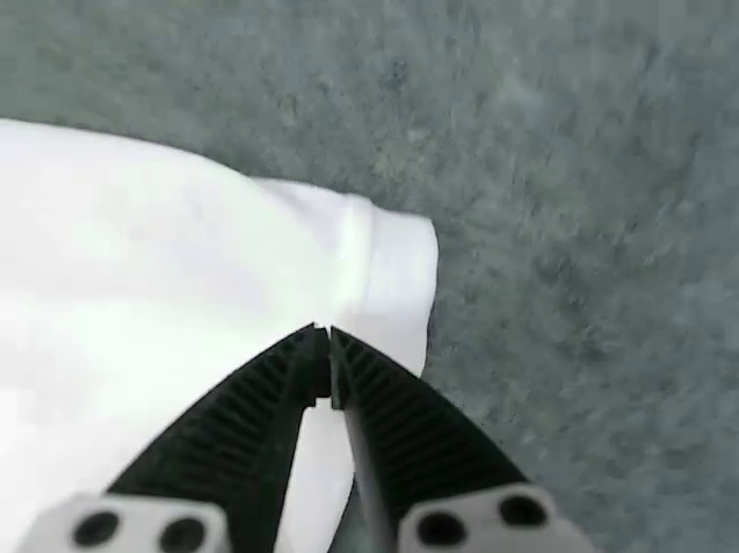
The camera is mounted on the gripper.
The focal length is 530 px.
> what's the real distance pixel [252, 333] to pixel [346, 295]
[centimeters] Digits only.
2.9
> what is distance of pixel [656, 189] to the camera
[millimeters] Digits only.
177
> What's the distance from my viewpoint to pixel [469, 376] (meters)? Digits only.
0.171
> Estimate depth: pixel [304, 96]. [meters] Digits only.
0.152
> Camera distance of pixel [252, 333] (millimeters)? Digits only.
150
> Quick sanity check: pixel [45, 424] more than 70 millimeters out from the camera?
yes
